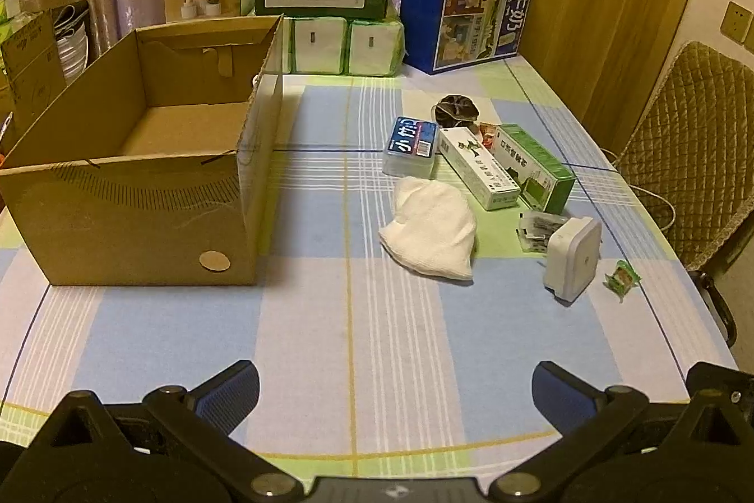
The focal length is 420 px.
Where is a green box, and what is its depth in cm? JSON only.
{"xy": [546, 181], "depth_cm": 42.5}
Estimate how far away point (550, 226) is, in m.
0.406
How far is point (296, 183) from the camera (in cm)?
44.4
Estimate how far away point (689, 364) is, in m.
0.328
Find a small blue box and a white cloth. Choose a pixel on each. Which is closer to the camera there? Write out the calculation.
Small blue box: at (465, 1), depth ≈ 60.8 cm
White cloth: at (430, 234), depth ≈ 36.7 cm
Depths: 36.7 < 60.8
Closer: white cloth
